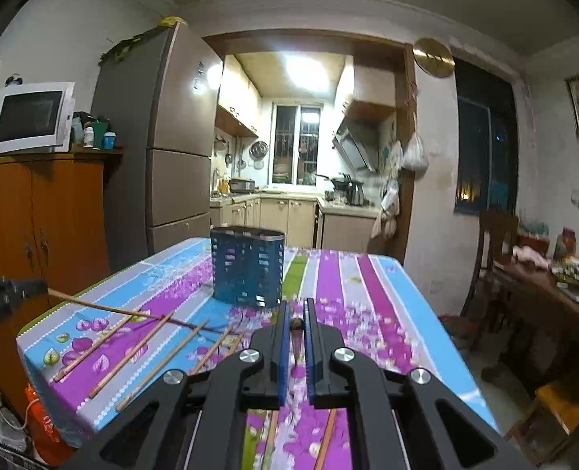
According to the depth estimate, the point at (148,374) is 9.7 inches from the camera.
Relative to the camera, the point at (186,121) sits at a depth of 43.4 inches.
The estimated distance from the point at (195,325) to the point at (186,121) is 43.7 inches.
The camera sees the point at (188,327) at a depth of 14.5 inches.
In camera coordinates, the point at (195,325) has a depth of 14.8 inches.
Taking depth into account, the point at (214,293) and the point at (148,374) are 9.5 inches apart.
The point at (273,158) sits 146.5 inches from the camera.
